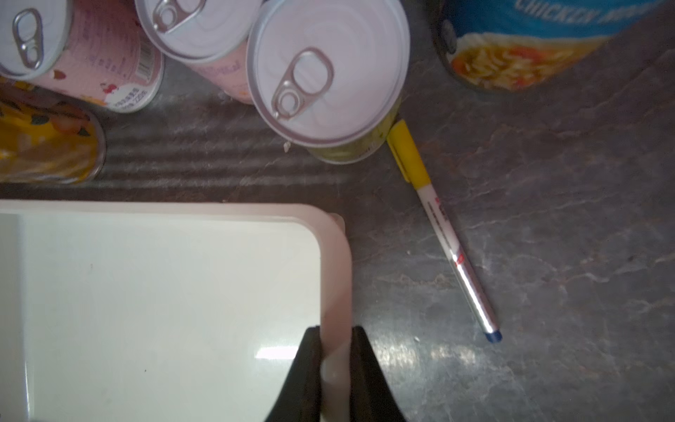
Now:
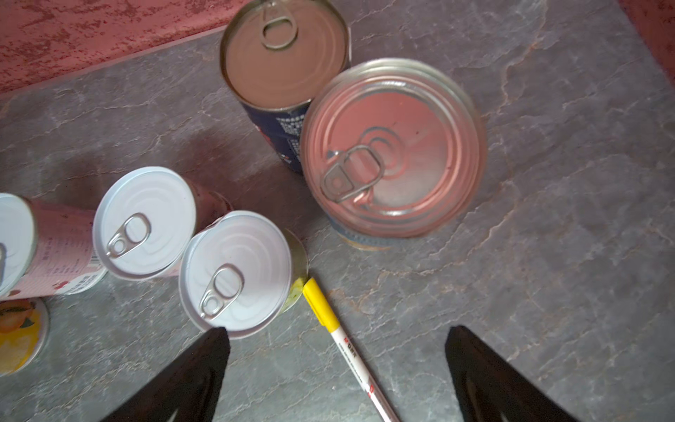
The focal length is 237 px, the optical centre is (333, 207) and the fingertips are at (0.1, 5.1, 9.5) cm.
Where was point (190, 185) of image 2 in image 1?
out of view
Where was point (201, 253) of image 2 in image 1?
[276, 27]
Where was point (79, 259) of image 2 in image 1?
[125, 59]
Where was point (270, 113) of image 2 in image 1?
out of view
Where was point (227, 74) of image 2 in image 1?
out of view
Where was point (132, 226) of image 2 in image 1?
out of view
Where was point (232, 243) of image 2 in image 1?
[319, 15]
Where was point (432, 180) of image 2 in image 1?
out of view
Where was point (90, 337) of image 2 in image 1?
[147, 160]
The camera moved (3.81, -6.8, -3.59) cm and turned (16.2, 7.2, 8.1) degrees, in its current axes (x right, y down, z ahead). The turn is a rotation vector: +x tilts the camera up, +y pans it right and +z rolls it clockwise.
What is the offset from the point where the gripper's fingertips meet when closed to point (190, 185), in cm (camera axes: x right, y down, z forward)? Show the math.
Same point in image 1: out of view, so can't triangulate
Depth by eye ≈ 17.2 cm
Right of the camera ≈ -10.4 cm
Down from the camera ≈ -1.4 cm
From the fingertips = (right, down, depth) - fingertips = (-10.4, -1.4, 17.2) - (0.1, 5.1, 9.5) = (-10.5, -6.5, 7.7) cm
If I closed now, would that point be between the fingertips? no
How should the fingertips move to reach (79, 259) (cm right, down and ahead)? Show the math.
Same point in image 1: (125, 59)
Lens distortion: small, but non-square pixels can throw off triangulation
Depth by eye ≈ 19.9 cm
Right of the camera ≈ -21.4 cm
Down from the camera ≈ 4.2 cm
From the fingertips = (right, down, depth) - fingertips = (-21.4, 4.2, 19.9) - (0.1, 5.1, 9.5) = (-21.5, -0.9, 10.4) cm
If I closed now, would that point be between the fingertips? no
